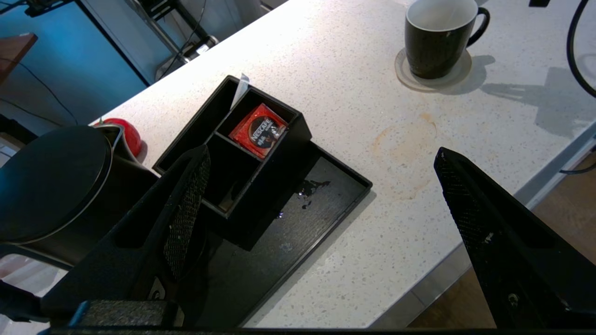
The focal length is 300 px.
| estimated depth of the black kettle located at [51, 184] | 27 cm |
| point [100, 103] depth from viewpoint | 158 cm |
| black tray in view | Y |
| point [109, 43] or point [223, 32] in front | Point [109, 43] |
